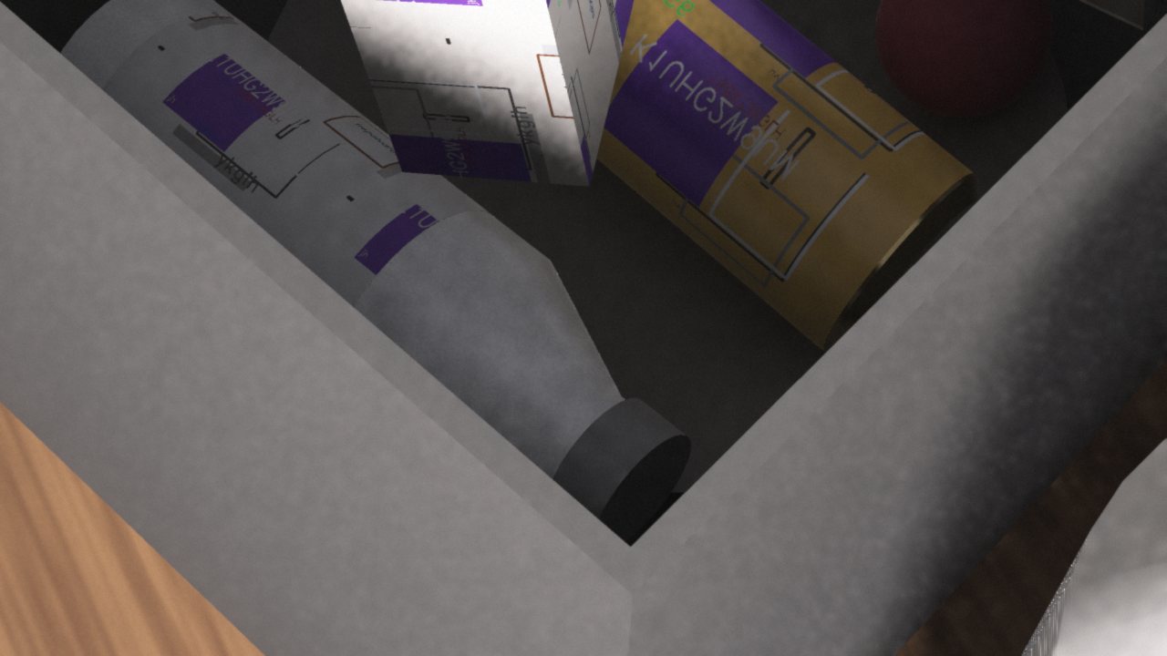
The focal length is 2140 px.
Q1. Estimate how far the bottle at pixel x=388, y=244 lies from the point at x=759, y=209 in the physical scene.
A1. Approx. 8.6 centimeters

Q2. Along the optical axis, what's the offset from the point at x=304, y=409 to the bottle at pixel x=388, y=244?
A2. Approx. 13.2 centimeters

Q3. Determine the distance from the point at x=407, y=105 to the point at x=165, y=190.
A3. Approx. 10.6 centimeters

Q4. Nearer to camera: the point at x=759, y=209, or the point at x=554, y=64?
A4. The point at x=554, y=64

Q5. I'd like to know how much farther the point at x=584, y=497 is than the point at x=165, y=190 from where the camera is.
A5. Approx. 14.4 centimeters

